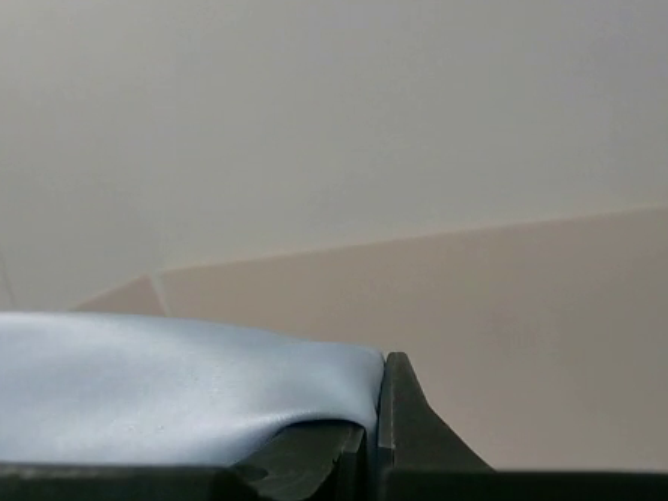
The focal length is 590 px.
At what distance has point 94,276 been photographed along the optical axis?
109.1 cm

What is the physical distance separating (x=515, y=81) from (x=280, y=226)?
0.383 metres

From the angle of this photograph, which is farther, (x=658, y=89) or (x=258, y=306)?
(x=258, y=306)

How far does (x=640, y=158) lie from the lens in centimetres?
61.5

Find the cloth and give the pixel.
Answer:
(107, 384)

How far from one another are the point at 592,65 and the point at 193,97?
544 millimetres

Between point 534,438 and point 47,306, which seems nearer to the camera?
point 534,438

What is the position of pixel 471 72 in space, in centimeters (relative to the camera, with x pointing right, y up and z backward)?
(16.0, 20.6, -68.3)

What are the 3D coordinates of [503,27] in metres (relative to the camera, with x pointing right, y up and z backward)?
(0.189, 0.248, -0.654)

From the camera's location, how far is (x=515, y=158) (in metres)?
0.682

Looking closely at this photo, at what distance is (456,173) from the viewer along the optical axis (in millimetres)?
722

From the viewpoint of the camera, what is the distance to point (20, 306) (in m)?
1.217

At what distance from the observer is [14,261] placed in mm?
1185

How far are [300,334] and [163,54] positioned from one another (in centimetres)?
44.7

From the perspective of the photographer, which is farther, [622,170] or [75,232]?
[75,232]

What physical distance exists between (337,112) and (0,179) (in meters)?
0.699

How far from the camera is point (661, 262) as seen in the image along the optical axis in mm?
611

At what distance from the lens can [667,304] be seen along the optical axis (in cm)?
62.1
